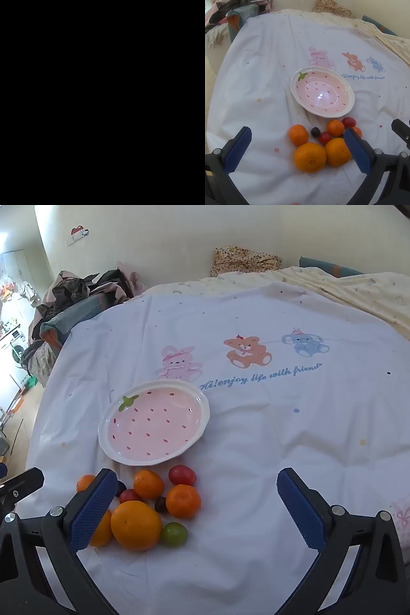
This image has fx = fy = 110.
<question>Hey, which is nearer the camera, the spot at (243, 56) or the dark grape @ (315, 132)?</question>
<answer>The dark grape @ (315, 132)</answer>
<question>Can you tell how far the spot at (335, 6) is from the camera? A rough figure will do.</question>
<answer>About 111 cm</answer>
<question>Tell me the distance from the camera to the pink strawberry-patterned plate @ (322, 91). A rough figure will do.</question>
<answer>About 34 cm</answer>
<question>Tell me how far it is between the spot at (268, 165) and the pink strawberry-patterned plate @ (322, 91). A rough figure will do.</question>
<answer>About 26 cm</answer>
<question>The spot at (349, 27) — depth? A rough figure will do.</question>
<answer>About 73 cm</answer>
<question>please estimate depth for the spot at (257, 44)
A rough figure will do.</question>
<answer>About 37 cm</answer>
